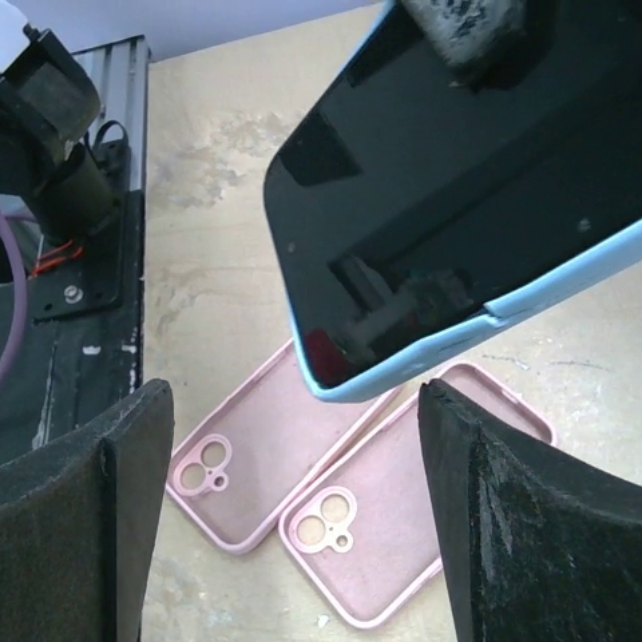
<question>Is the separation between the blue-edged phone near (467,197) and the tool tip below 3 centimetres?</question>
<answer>no</answer>
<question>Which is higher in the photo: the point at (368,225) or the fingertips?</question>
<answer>the point at (368,225)</answer>
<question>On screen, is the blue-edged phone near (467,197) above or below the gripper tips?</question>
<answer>above</answer>
